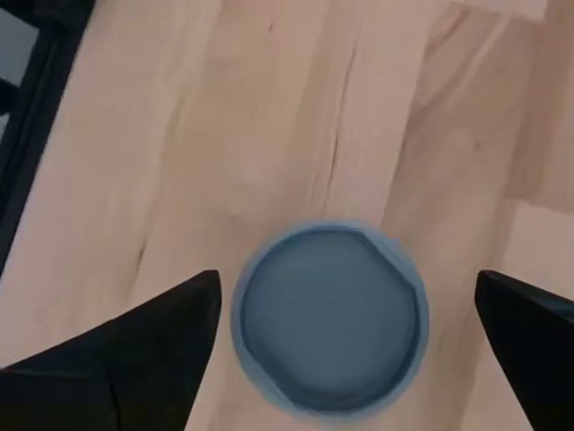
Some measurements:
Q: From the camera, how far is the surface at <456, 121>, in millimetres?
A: Depth: 155 millimetres.
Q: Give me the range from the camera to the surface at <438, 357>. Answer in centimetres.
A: I'd say 15 centimetres.
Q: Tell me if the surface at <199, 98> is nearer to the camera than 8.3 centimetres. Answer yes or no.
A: no
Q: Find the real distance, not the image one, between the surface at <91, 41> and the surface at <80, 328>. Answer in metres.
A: Estimated: 0.12 metres.
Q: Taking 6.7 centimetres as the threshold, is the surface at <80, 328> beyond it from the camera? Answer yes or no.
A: yes
